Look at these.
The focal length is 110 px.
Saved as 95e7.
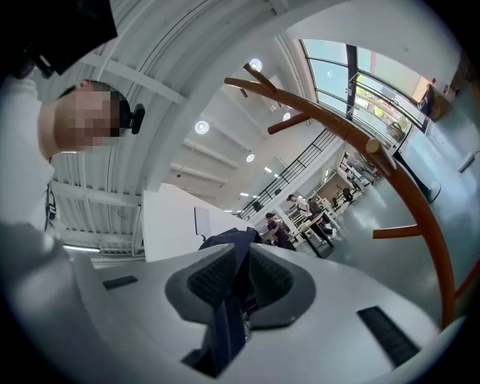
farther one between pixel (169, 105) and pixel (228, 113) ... pixel (228, 113)
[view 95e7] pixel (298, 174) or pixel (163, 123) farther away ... pixel (298, 174)
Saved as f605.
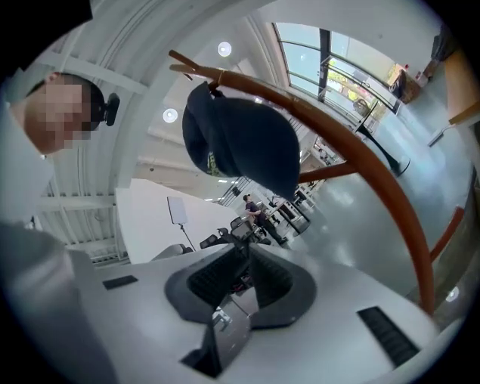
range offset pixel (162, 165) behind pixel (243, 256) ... 11.5 feet
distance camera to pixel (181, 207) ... 5.4 feet
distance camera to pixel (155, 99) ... 3.0 feet
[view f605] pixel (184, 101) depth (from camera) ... 11.6 feet
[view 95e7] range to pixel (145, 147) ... 4.5 feet
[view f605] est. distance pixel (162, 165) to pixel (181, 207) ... 16.5 feet
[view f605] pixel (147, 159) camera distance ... 14.6 feet
